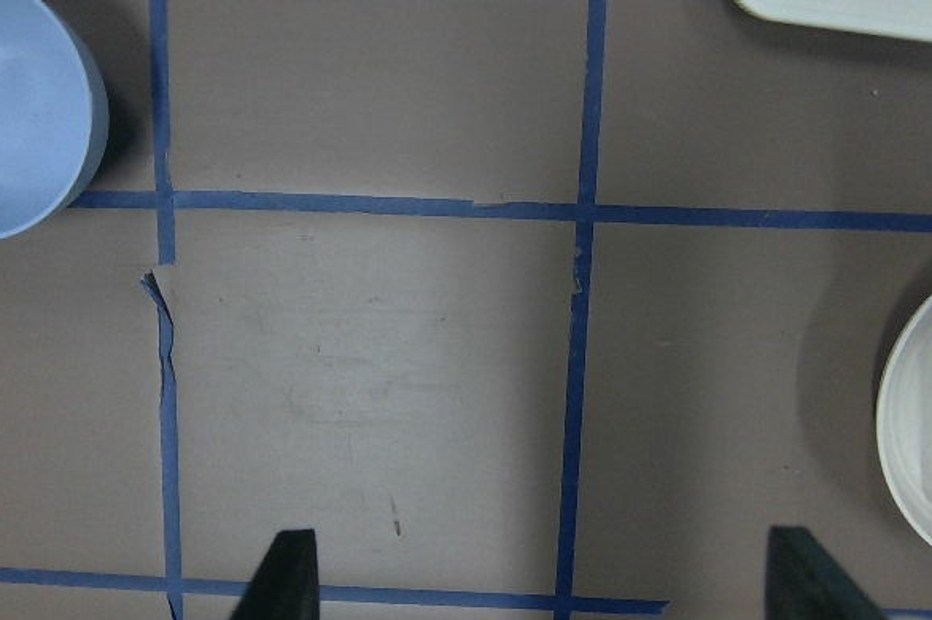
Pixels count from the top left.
Estimate the straight-line distance from the gripper tips to the plate at 913,399.
13.9 in
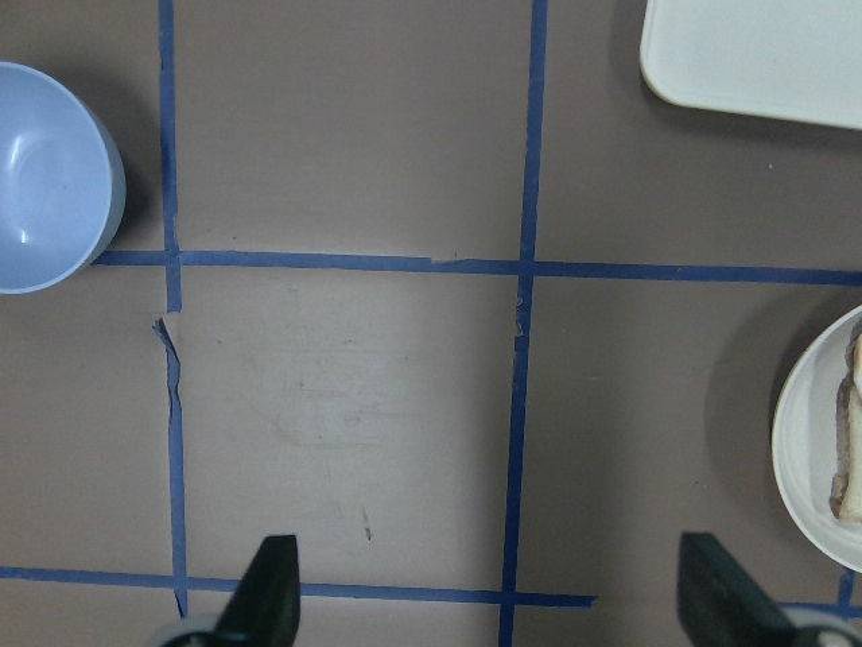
Estimate the straight-line distance from the gripper tips to the plate at 806,425.
14.0 in
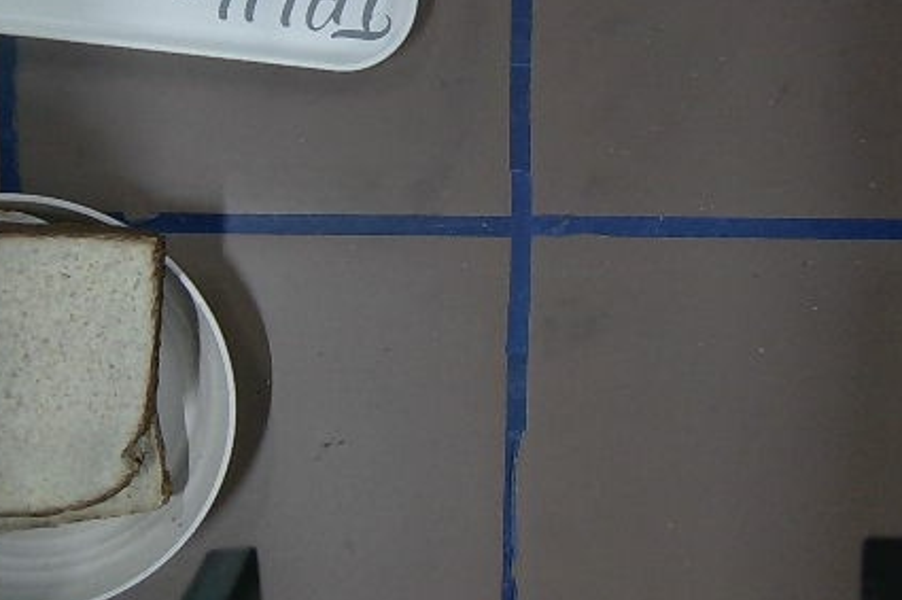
Estimate the straight-line distance from the gripper tips to the bread at 32,325.
14.0 in
